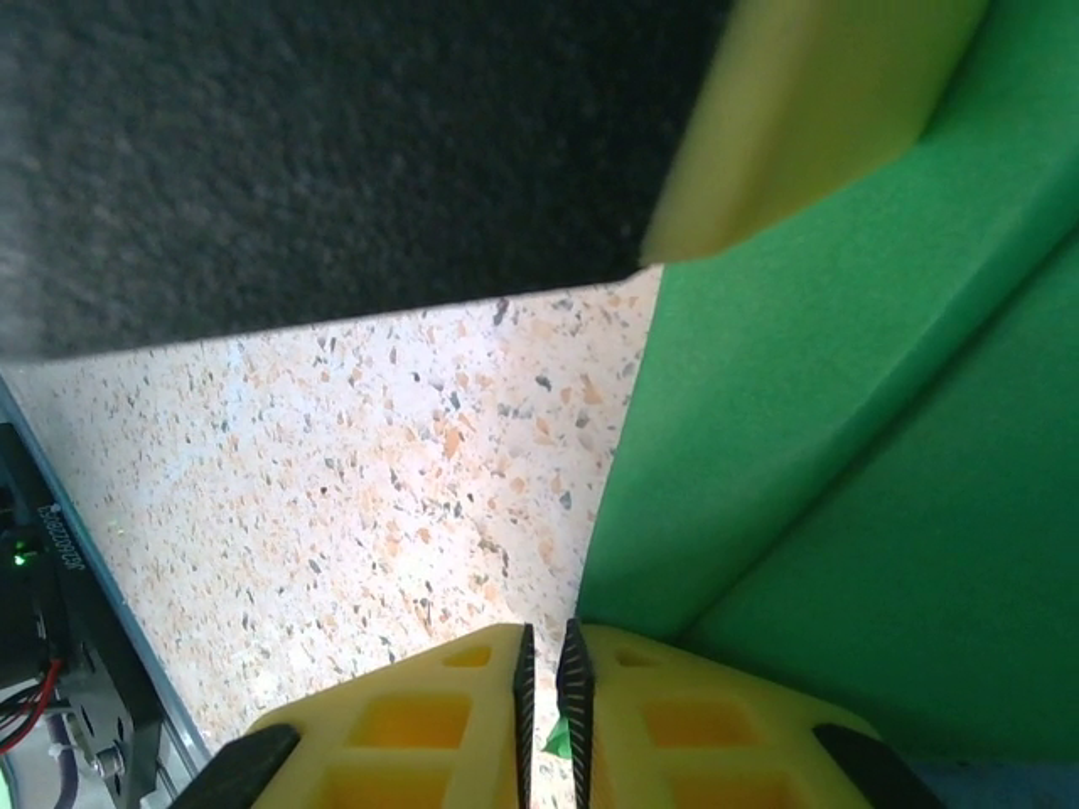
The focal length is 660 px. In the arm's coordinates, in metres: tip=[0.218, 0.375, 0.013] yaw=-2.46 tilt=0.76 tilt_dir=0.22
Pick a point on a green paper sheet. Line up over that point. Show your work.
Green paper sheet: at (796, 341)
Spot straight below the gripper: (577, 640)
Gap right in the image ~ 0.033 m
Gap up in the image ~ 0.045 m
Image right, in the arm's axes = (cos(yaw), sin(yaw)) = (cos(-2.46), sin(-2.46)) = (-0.777, -0.630)
Image up, in the arm's axes = (-sin(yaw), cos(yaw)) = (0.630, -0.777)
Move = gap right * image right + gap up * image up = 0.033 * (-0.777, -0.630) + 0.045 * (0.630, -0.777) = (0.003, -0.056) m
New position = tip + move = (0.218, 0.375) + (0.003, -0.056) = (0.221, 0.319) m
Length of the move = sqrt(0.003**2 + (-0.056)**2) = 0.056 m
Lined up already (within 0.02 m)? 0.056 >= 0.02, so no
